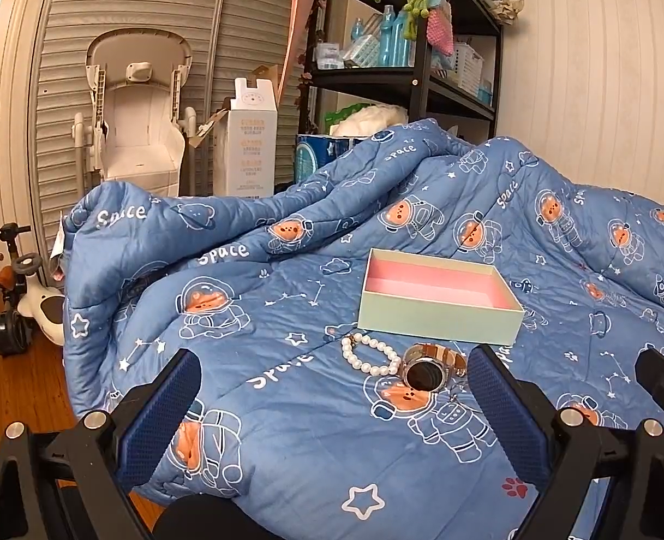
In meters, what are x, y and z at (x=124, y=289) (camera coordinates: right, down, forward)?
(-0.263, 0.027, 0.365)

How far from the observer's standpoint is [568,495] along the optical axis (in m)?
0.041

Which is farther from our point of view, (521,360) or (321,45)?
(321,45)

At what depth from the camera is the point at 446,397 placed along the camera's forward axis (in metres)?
0.288

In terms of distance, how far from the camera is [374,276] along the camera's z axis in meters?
0.520

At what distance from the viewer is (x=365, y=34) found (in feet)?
3.163

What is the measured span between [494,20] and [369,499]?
170.2 centimetres

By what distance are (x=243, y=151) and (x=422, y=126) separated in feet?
1.401

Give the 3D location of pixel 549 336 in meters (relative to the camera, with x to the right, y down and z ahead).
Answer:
(0.300, 0.096, 0.387)

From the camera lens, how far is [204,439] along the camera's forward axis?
22.7 cm

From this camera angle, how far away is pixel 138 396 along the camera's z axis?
0.079m

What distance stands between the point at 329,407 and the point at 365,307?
14.2 cm

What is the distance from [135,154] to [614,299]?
5.319 feet

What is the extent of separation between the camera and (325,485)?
0.192 m

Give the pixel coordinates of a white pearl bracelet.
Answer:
(370,355)

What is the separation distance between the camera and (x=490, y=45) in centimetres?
122.4

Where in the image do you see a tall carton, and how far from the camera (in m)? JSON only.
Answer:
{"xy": [251, 148], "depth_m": 0.714}

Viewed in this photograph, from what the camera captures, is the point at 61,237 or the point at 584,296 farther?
the point at 584,296

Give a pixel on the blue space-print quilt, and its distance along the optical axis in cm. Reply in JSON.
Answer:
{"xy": [309, 404], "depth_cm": 26.0}

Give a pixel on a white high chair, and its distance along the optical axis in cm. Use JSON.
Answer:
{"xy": [137, 126], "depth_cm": 116.8}

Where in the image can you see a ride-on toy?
[22,301]

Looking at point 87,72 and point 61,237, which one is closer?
point 61,237
